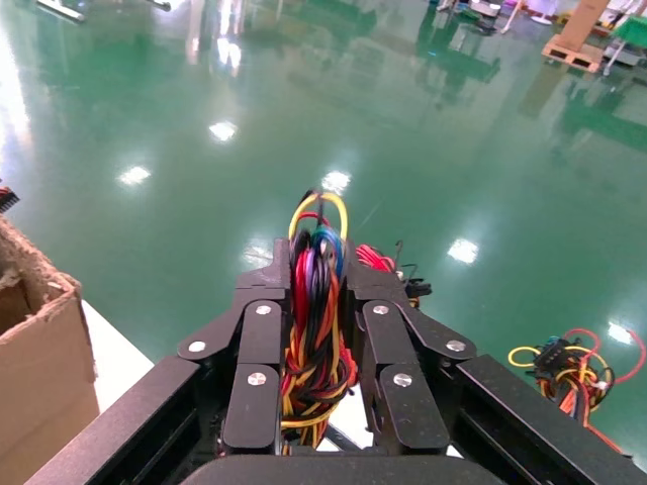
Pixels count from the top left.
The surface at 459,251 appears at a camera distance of 2.23 metres.
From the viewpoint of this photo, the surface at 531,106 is 4.05 metres away.
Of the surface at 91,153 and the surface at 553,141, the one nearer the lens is the surface at 91,153.
